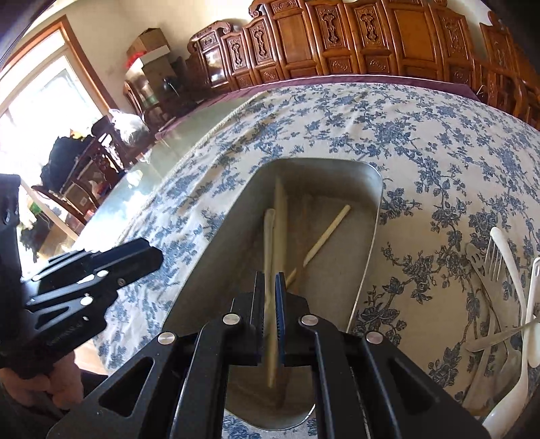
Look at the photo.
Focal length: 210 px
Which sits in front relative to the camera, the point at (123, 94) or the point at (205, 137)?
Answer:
the point at (205, 137)
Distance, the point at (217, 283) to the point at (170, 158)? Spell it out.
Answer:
eighteen inches
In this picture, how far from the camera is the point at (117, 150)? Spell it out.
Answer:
forty-two inches
